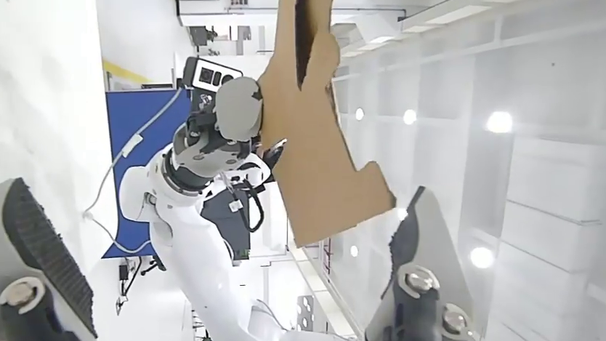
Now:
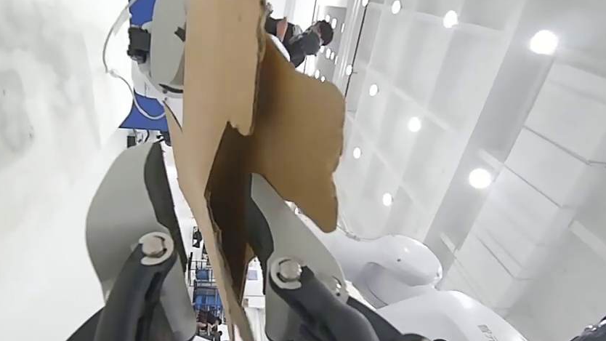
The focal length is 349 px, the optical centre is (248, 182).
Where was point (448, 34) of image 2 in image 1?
[411, 130]
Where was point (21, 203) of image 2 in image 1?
out of view
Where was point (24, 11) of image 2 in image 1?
[7, 159]
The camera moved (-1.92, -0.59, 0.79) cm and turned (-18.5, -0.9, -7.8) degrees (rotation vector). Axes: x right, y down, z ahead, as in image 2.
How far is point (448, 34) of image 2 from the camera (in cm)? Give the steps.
Match in image 1: (411, 130)
Lens distortion: too large to triangulate
Depth ≈ 484.5 cm
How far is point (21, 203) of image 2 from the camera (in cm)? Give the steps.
Match in image 1: out of view, so can't triangulate
Depth ≈ 31.6 cm
